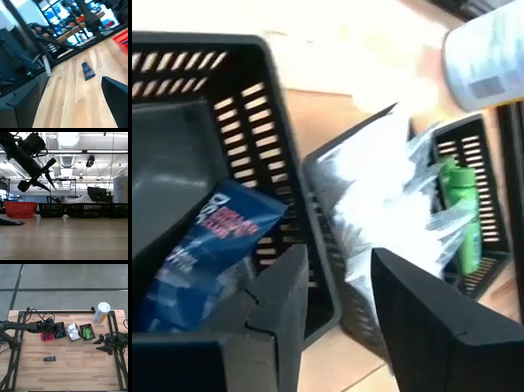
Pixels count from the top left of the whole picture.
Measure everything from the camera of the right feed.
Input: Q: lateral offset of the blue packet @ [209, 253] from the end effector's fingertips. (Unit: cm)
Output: Left by 6.0 centimetres.
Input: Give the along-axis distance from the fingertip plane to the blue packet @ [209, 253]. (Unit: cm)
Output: About 6.1 centimetres.
